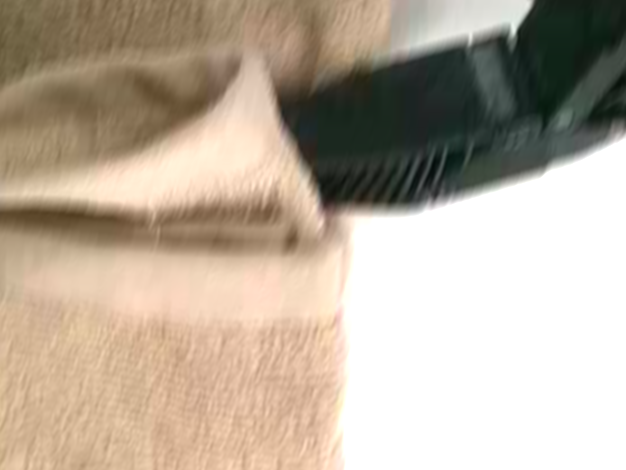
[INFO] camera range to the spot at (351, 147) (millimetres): 217
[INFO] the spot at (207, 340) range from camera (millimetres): 228
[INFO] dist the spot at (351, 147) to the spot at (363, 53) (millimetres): 31
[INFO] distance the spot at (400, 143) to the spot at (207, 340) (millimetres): 69
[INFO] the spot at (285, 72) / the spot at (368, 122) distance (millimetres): 28
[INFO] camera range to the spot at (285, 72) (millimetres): 230
